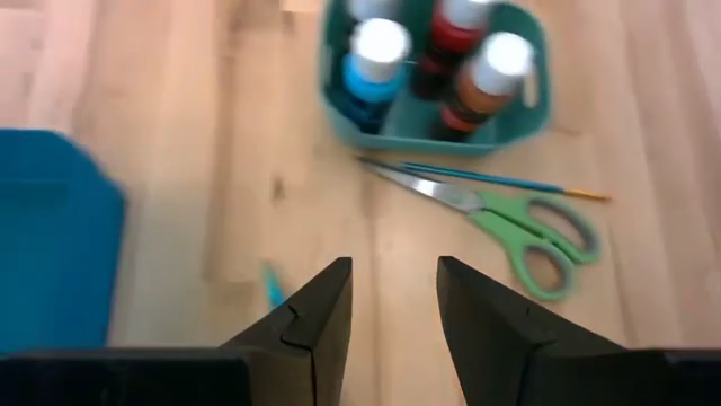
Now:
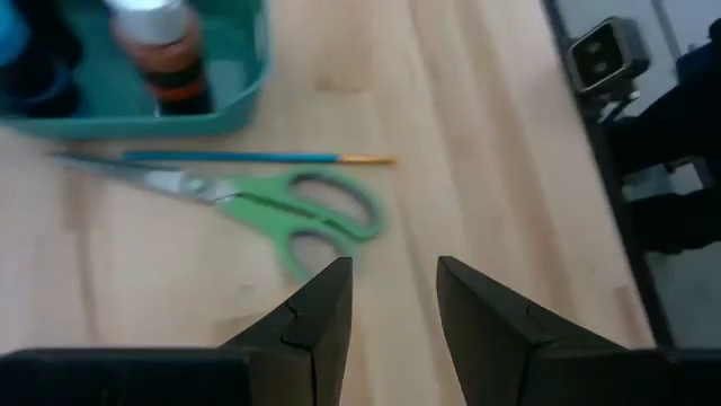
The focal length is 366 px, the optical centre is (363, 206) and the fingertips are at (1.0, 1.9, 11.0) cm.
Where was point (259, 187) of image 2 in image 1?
[503, 206]
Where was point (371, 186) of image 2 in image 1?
[589, 217]
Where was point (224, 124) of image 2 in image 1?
[483, 152]
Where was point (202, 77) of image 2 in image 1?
[488, 118]
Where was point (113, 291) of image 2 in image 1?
[390, 269]
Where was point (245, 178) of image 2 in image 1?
[492, 197]
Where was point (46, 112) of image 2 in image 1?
[370, 130]
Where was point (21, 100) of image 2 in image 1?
[369, 122]
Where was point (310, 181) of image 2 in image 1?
[540, 206]
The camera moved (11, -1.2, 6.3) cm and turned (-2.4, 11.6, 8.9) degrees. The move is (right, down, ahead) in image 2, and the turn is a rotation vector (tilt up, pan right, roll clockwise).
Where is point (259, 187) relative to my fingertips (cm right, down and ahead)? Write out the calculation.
In image 1: (503, 206)
Lens distortion: small
Without the rotation = (503, 206) rotated by (2.4, -11.6, -8.9) degrees = (421, 176)
Disparity in x = 421 - 259 = 162 px
Pixels from centre = 421 - 363 = 58 px
Depth = (focal length * move right - pixels from centre * move ahead) / disparity = (366 * 11 - 58 * 6.3) / 162 = (4026 - 365.4) / 162 = 3660.6 / 162 = 22.6 cm
Right of the camera = (x - centre x) * depth / focal length = (259 - 363) * 22.6 / 366 = -6.4 cm
Down from the camera = (y - centre y) * depth / focal length = (187 - 206) * 22.6 / 366 = -1.2 cm
From the fingertips = (right, down, depth) - fingertips = (-6.4, -1.2, 22.6) - (1.0, 1.9, 11.0) = (-7.4, -3.1, 11.6) cm
Is that point where the fingertips would close? no
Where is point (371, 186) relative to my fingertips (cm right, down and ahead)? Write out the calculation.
In image 1: (589, 217)
Lens distortion: small
Without the rotation = (589, 217) rotated by (2.4, -11.6, -8.9) degrees = (495, 175)
Disparity in x = 495 - 371 = 124 px
Pixels from centre = 495 - 363 = 132 px
Depth = (focal length * move right - pixels from centre * move ahead) / disparity = (366 * 11 - 132 * 6.3) / 124 = (4026 - 831.6) / 124 = 3194.4 / 124 = 25.8 cm
Right of the camera = (x - centre x) * depth / focal length = (371 - 363) * 25.8 / 366 = 0.6 cm
Down from the camera = (y - centre y) * depth / focal length = (186 - 206) * 25.8 / 366 = -1.4 cm
From the fingertips = (right, down, depth) - fingertips = (0.6, -1.4, 25.8) - (1.0, 1.9, 11.0) = (-0.4, -3.3, 14.8) cm
Is that point where the fingertips would close? no
